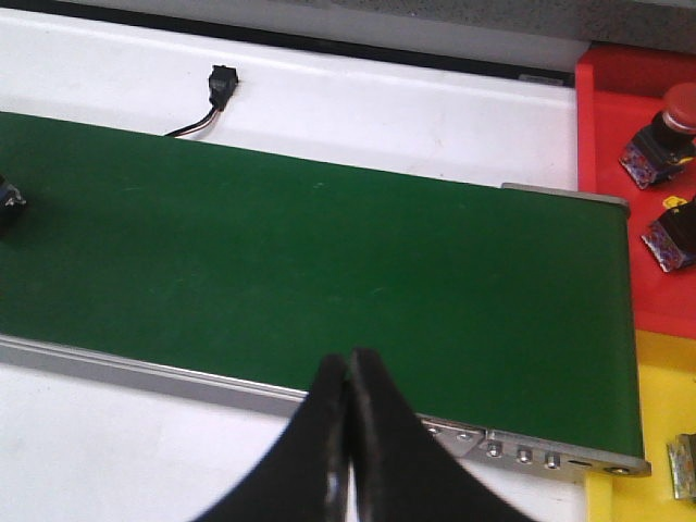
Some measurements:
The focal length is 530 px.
[request] If the end effector travels 69 cm straight along where it's pointed, does it stop short of the red tray @ (622, 82)?
[reply] nope
[request] How far would the fingers have to move in a straight line to touch the yellow tray @ (617, 499)? Give it in cm.
[reply] 27.2 cm
[request] lateral/vertical alignment correction for the red tray @ (622, 82)
Give it in cm.
[reply] right: 22.7 cm; up: 4.3 cm
[request] gripper has to go right for the red cap?
[reply] yep
[request] How far apart sideways are the gripper tips and the green conveyor belt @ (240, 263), and in what direction? Give it in cm.
[reply] left: 6.4 cm
[request] Ignoring left-right and up-down, how far ahead of the fingers along the gripper's axis is the red cap? Give it in cm.
[reply] 27.6 cm
